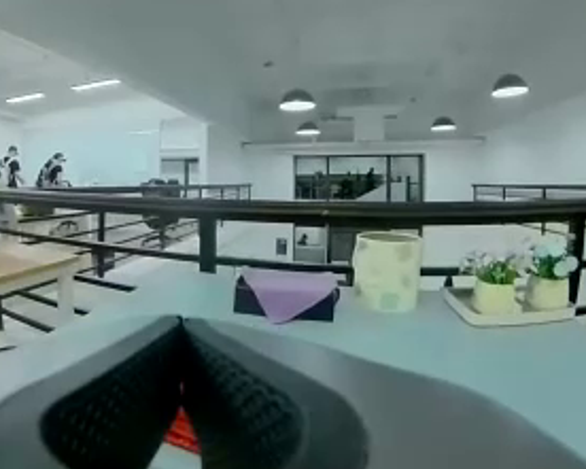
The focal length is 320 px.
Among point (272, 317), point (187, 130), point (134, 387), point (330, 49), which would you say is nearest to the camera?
point (134, 387)

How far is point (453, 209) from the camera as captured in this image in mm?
1106

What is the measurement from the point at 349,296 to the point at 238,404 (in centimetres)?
92.0

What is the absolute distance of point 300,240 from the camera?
780.0 centimetres

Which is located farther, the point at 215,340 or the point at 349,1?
the point at 349,1

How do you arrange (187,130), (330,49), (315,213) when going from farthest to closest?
(187,130) → (330,49) → (315,213)

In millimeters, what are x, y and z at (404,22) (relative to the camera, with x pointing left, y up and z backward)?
(-1704, 2765, -3891)

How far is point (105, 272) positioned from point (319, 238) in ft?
18.368

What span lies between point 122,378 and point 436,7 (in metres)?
4.944

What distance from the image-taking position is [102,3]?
189.4cm

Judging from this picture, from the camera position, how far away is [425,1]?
3.452 metres

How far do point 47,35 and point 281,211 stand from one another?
83.01 inches

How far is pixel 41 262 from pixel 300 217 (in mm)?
1015

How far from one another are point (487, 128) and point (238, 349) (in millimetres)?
7653

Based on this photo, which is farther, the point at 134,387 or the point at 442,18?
the point at 442,18

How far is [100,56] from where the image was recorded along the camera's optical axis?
209.8 centimetres

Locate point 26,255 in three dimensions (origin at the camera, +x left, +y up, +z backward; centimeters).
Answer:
(106.6, -14.2, -102.9)

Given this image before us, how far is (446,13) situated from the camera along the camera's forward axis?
3.702 m

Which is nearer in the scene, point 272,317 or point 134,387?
point 134,387

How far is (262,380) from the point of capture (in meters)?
0.079

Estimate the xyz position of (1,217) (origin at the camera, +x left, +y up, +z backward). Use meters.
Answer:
(1.744, 0.018, -1.427)

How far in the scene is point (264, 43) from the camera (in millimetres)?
4169

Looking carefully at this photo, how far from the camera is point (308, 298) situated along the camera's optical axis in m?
0.797
